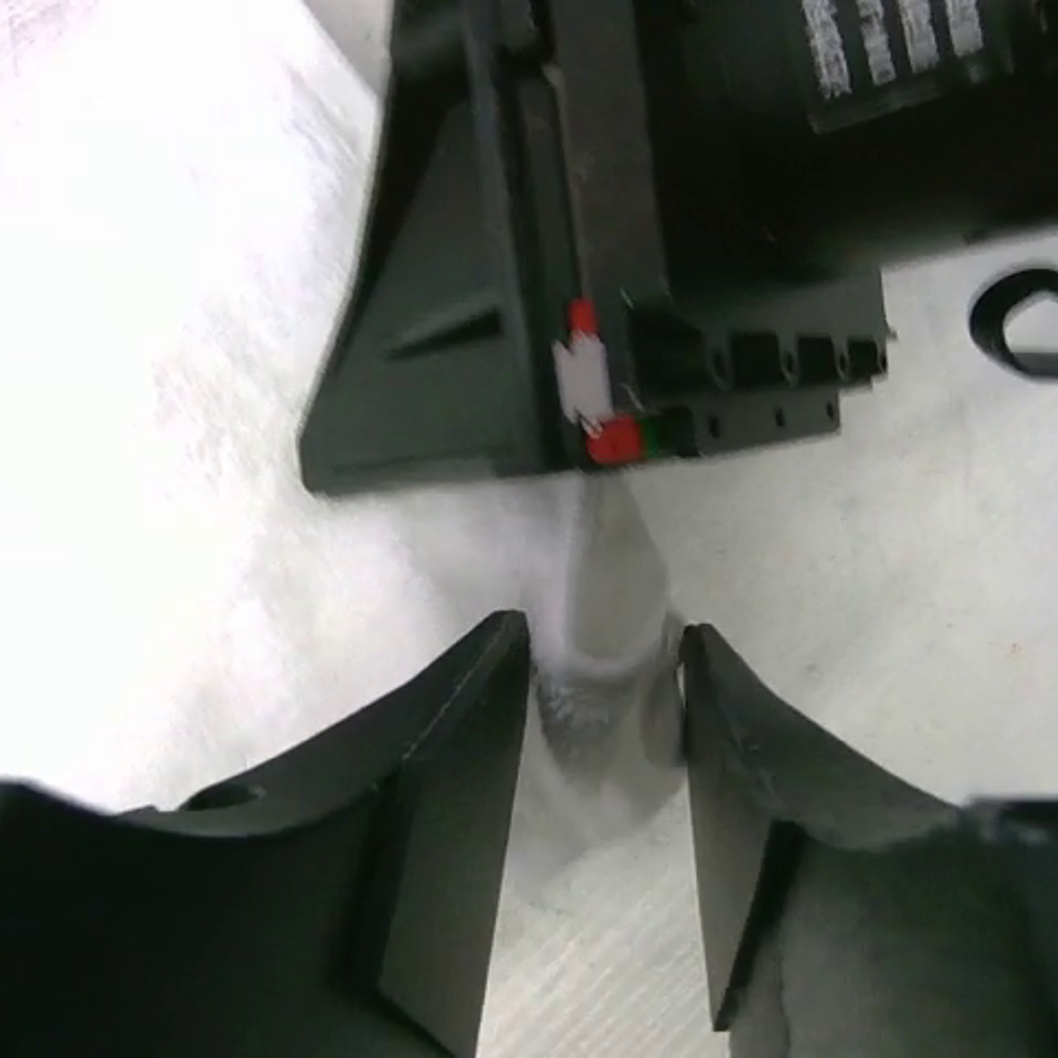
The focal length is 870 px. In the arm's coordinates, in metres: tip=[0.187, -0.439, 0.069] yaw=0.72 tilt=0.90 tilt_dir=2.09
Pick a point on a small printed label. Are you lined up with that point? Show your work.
Small printed label: pixel (827, 49)
Going straight down, the gripper lands at: (559, 611)
Gap right in the image: about 0.013 m
Gap up in the image: about 0.071 m
Image right, in the arm's axes = (cos(yaw), sin(yaw)) = (cos(0.72), sin(0.72)) = (0.752, 0.659)
Image up, in the arm's axes = (-sin(yaw), cos(yaw)) = (-0.659, 0.752)
Move = gap right * image right + gap up * image up = 0.013 * (0.752, 0.659) + 0.071 * (-0.659, 0.752) = (-0.037, 0.062) m
Goal = tip + move = (0.187, -0.439) + (-0.037, 0.062) = (0.150, -0.377) m
Distance to move = sqrt((-0.037)^2 + 0.062^2) = 0.072 m
Lined up (within 0.02 m)? 0.072 >= 0.02, so no
